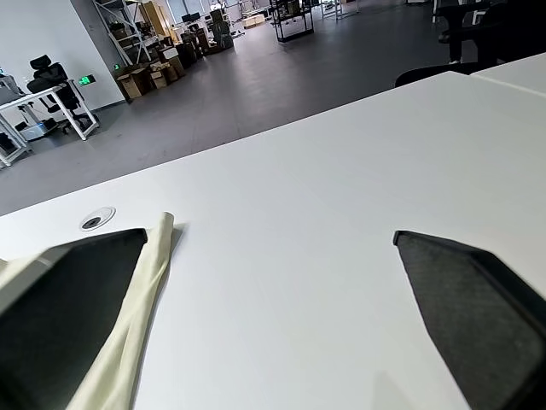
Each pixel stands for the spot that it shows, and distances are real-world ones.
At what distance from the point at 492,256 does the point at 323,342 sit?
5.92 inches

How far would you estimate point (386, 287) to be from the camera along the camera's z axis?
0.683 feet

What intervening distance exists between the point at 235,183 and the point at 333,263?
8.38 inches

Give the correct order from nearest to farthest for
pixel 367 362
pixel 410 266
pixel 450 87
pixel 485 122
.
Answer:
1. pixel 410 266
2. pixel 367 362
3. pixel 485 122
4. pixel 450 87

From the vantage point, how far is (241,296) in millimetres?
234

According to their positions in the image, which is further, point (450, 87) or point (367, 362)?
point (450, 87)

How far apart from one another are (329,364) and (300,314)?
4.2cm

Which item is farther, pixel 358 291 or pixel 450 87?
pixel 450 87

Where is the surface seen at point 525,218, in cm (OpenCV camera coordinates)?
(22.1, -0.1, 22.6)

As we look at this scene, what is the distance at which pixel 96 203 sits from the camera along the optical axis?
1.467ft

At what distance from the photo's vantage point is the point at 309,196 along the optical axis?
0.325m

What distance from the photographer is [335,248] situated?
25.1cm

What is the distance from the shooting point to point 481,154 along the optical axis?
1.011 feet

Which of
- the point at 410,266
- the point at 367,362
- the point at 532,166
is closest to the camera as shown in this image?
the point at 410,266

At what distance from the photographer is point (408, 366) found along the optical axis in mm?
164

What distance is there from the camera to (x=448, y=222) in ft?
0.795

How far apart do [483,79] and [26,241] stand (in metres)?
0.827

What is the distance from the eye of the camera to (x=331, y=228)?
0.273 m

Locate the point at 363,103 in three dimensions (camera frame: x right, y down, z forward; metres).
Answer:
(0.177, -0.227, 0.510)

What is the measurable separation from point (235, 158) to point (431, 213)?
1.040ft

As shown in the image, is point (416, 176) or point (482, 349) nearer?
point (482, 349)

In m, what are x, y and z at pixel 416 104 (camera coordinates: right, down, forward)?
(0.249, -0.199, 0.452)

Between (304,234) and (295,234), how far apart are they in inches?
0.40
